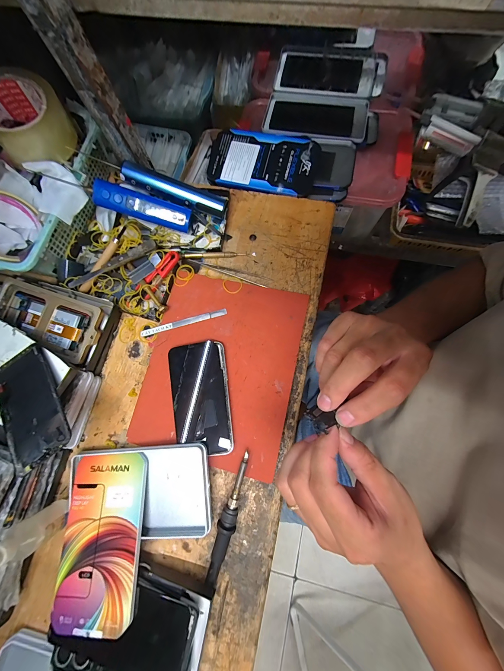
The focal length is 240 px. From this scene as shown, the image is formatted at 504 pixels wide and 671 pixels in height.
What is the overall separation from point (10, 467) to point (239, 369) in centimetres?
26.5

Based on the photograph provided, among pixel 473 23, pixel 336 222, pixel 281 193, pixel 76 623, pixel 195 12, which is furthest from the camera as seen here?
pixel 336 222

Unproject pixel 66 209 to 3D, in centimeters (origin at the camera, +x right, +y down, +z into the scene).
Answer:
(-25.7, -17.5, 33.9)

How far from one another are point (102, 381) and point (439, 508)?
17.45 inches

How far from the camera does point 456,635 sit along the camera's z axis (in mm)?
210

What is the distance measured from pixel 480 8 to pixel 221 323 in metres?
0.355

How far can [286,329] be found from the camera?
0.346 meters

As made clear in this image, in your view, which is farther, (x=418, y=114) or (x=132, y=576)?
(x=418, y=114)

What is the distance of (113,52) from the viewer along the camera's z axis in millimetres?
590

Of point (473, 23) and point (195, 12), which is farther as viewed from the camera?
point (195, 12)

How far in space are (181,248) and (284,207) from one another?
175mm

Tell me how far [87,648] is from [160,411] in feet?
0.800

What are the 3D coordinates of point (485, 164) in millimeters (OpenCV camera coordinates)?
(407, -298, 426)

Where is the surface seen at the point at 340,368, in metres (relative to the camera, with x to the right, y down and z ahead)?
(0.068, 0.026, 0.189)

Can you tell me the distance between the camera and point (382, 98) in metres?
0.428

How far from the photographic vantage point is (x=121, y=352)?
0.360 meters

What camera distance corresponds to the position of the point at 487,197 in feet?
1.500

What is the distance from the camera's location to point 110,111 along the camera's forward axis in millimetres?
292

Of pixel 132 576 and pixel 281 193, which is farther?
pixel 281 193

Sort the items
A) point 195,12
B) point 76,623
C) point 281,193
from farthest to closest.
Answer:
point 281,193 > point 76,623 > point 195,12

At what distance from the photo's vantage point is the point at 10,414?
280mm

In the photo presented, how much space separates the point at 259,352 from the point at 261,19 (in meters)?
0.326

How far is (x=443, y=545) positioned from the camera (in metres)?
0.253
